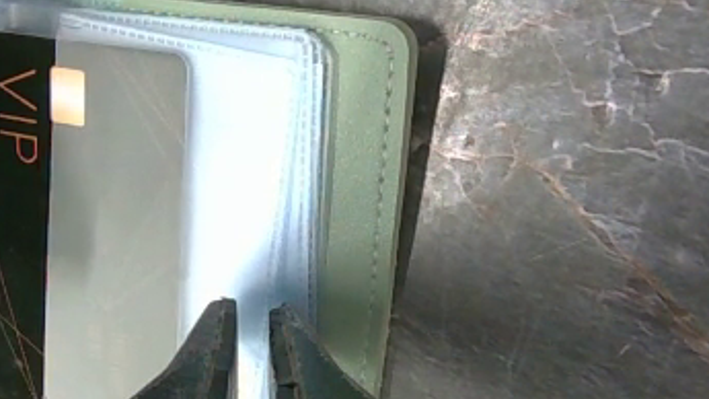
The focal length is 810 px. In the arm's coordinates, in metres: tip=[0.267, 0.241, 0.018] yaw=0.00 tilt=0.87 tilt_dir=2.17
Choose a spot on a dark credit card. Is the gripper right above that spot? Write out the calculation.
Dark credit card: at (9, 124)
Going straight down, the gripper lands at: (281, 306)
Offset right in the picture ≈ -0.052 m
Offset up in the picture ≈ 0.035 m
Picture right, in the arm's axes = (cos(yaw), sin(yaw)) = (cos(0.00), sin(0.00)) = (1.000, 0.000)
Picture up, in the arm's axes = (-sin(yaw), cos(yaw)) = (0.000, 1.000)
Move = offset right * picture right + offset up * picture up = -0.052 * (1.000, 0.000) + 0.035 * (0.000, 1.000) = (-0.052, 0.035) m
Goal = tip + move = (0.267, 0.241) + (-0.052, 0.035) = (0.215, 0.276) m
Length of the move = sqrt((-0.052)^2 + 0.035^2) = 0.063 m
Lined up (within 0.02 m)? 0.063 >= 0.02, so no
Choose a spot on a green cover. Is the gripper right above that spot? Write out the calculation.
Green cover: at (375, 48)
Going straight down, the gripper lands at: (281, 306)
Offset right in the picture ≈ 0.021 m
Offset up in the picture ≈ 0.049 m
Picture right, in the arm's axes = (cos(yaw), sin(yaw)) = (cos(0.00), sin(0.00)) = (1.000, 0.000)
Picture up, in the arm's axes = (-sin(yaw), cos(yaw)) = (0.000, 1.000)
Move = offset right * picture right + offset up * picture up = 0.021 * (1.000, 0.000) + 0.049 * (0.000, 1.000) = (0.021, 0.049) m
Goal = tip + move = (0.267, 0.241) + (0.021, 0.049) = (0.288, 0.290) m
Length of the move = sqrt(0.021^2 + 0.049^2) = 0.053 m
Lined up (within 0.02 m)? 0.053 >= 0.02, so no
